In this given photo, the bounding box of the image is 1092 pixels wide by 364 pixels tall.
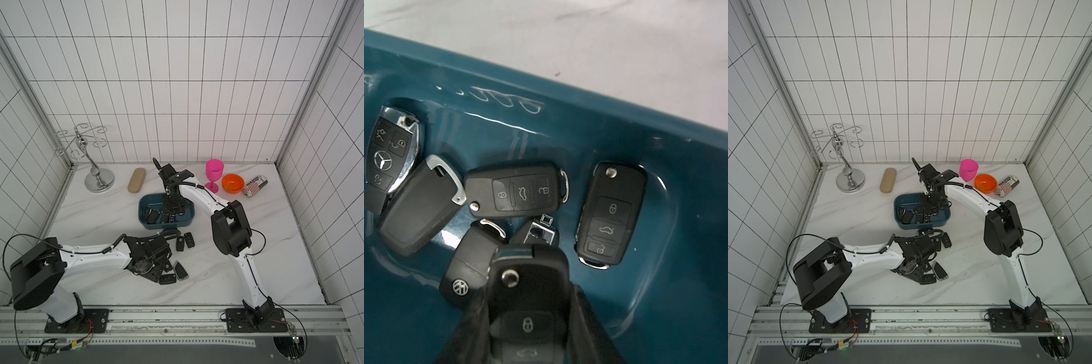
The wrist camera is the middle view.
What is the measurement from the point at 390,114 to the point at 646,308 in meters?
0.216

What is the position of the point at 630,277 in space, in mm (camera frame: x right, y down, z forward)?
(62, 66, 156)

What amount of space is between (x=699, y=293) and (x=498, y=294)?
11.7cm

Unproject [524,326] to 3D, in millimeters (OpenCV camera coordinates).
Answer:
(-8, 49, 74)

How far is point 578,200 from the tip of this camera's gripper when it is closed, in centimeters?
7.1

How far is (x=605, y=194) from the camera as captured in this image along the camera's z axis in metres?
0.131

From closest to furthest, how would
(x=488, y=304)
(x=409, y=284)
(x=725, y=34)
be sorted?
(x=488, y=304)
(x=725, y=34)
(x=409, y=284)

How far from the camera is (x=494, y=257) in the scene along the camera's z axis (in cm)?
7.7

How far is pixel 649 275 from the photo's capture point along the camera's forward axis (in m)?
0.154

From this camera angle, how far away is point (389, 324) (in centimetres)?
12.9

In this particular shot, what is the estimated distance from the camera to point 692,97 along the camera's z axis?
5.33 inches

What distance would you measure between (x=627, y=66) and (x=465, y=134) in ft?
0.378

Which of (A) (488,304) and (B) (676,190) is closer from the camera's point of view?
(A) (488,304)

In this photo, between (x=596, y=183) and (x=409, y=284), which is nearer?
(x=596, y=183)

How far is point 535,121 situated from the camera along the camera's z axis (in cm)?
13.4

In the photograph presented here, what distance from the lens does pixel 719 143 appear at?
3.18 inches

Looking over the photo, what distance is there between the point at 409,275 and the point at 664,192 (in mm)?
200

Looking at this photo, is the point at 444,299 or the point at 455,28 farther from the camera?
the point at 444,299

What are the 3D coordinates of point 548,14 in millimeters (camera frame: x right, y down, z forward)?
(1, -99, 129)

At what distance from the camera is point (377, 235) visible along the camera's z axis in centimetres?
15.3

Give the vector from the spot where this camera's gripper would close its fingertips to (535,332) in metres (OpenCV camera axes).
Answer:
(0.003, 0.001, -0.021)

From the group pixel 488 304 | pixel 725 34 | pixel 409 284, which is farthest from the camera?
pixel 409 284

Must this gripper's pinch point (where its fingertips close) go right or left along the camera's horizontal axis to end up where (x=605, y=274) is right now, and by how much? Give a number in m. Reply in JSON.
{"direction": "right", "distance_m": 0.050}

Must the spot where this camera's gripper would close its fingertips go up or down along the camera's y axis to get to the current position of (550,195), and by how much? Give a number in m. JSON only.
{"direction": "up", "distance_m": 0.043}

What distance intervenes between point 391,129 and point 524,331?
0.136m

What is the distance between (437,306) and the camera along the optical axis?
0.487 ft
